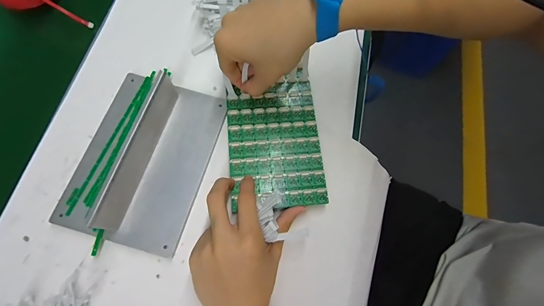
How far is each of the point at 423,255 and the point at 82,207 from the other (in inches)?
19.51

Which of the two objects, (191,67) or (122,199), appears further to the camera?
(191,67)

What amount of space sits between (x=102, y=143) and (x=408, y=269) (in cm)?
48.9

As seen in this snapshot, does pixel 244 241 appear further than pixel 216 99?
No

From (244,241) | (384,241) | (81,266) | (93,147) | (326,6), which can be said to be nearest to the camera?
(326,6)

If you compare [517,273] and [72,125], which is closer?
[517,273]

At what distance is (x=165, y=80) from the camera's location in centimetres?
31.8

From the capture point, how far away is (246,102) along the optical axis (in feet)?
1.167

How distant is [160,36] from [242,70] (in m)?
0.162

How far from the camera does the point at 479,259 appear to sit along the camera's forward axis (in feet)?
1.158

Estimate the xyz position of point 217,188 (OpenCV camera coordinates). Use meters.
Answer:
(-0.054, 0.035, 0.276)

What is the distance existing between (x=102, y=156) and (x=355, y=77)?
0.349 m

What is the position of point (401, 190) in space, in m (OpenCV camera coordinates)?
(0.226, 0.065, 0.485)

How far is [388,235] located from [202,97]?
37.5cm

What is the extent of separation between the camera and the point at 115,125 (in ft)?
1.111

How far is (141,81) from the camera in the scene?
1.191 feet

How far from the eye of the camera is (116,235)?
296 millimetres

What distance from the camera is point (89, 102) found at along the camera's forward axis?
13.86 inches

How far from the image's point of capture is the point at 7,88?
0.816 metres

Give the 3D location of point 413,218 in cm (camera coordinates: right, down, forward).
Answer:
(24.1, 11.2, 47.2)

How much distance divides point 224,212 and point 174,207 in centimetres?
8.6

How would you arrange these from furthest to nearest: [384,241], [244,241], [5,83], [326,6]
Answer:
[5,83], [384,241], [244,241], [326,6]

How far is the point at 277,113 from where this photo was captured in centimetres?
35.3
